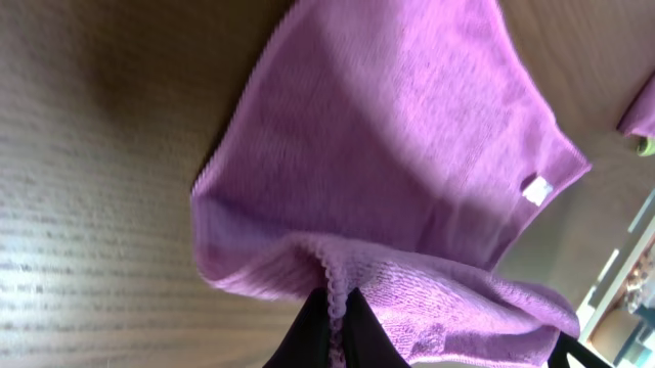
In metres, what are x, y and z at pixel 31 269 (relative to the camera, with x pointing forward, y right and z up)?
(0.108, -0.098, -0.028)

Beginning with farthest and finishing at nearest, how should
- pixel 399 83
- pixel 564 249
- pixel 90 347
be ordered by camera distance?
pixel 564 249 → pixel 399 83 → pixel 90 347

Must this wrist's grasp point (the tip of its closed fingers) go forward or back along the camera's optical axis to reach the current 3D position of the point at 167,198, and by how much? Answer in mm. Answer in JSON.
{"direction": "forward", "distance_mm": 29}

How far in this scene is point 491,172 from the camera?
24.8cm

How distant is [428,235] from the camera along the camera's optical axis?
0.234m

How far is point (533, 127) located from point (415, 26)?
15.0 cm

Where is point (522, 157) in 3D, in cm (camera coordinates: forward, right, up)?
(26.3, 15.2, 2.1)

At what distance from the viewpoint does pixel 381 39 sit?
150 mm

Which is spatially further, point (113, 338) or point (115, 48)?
point (113, 338)

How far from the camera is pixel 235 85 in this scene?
122 millimetres

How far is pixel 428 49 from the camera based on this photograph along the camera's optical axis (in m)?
0.169

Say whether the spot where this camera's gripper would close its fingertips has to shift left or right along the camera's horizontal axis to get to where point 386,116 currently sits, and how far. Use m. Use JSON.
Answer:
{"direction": "right", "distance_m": 0.029}

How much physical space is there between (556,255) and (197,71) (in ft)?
1.745

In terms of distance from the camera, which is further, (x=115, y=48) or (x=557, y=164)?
(x=557, y=164)

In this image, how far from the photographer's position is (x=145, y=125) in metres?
0.110

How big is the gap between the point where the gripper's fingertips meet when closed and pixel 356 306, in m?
0.020

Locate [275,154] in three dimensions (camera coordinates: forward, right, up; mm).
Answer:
(144, -24, 13)

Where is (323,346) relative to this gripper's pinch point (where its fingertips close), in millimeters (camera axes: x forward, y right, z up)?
(-32, 0, 3)

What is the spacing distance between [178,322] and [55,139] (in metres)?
0.092

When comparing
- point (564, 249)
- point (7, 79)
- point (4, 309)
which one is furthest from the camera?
point (564, 249)

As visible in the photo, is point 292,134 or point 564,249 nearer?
point 292,134

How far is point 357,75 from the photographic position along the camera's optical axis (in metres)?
0.151

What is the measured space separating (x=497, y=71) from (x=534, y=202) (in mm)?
159

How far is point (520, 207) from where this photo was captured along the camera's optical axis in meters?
0.294

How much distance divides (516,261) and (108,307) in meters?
0.394

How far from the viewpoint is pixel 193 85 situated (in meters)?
0.114

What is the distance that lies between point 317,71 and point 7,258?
12.4 centimetres
